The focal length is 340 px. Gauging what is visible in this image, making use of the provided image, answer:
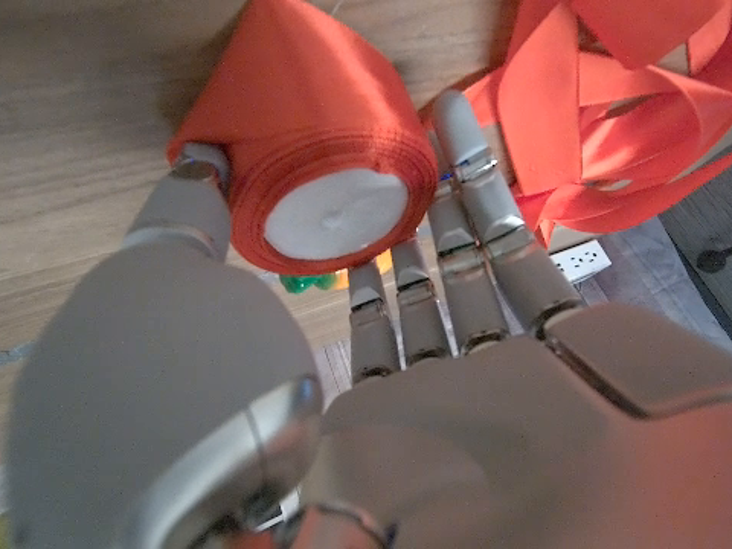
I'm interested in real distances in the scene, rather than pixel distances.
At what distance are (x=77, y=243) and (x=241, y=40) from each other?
0.108 metres

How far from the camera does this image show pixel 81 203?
125 millimetres

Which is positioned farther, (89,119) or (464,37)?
(464,37)

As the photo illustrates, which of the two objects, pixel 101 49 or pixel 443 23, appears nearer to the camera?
pixel 101 49

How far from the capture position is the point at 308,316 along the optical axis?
318mm

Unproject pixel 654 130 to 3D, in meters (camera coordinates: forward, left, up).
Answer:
(0.210, -0.174, 0.080)

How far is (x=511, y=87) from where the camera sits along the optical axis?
15.7cm

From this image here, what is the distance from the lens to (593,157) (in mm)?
218

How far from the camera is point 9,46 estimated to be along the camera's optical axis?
3.22 inches

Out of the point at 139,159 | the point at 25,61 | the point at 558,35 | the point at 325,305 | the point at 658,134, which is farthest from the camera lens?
the point at 325,305

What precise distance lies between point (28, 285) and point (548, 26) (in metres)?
0.241

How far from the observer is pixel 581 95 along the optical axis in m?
0.178

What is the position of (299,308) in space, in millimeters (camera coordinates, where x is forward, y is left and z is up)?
(296, 58, -28)

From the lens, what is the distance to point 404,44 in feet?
0.411

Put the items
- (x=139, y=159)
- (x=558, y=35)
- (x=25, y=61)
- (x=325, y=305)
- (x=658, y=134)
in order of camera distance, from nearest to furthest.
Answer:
1. (x=25, y=61)
2. (x=139, y=159)
3. (x=558, y=35)
4. (x=658, y=134)
5. (x=325, y=305)

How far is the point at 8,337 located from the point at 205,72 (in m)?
0.173

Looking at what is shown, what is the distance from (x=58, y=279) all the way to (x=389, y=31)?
170 millimetres

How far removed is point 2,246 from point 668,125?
1.106 ft

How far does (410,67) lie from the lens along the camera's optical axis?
0.441 feet

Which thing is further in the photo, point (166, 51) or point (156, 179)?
point (156, 179)

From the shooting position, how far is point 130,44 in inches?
3.60

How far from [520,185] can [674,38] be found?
104 mm

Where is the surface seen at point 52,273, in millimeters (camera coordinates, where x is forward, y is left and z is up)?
(146, 137, 0)
